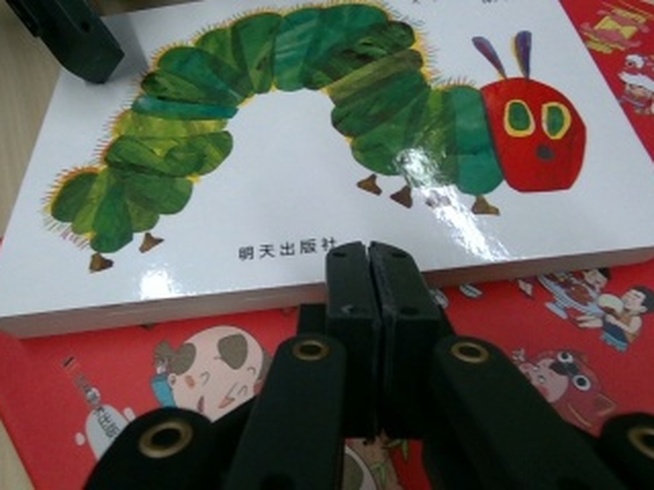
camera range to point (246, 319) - 11.9 cm
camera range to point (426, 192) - 10.3 cm
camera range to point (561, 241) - 9.4 cm
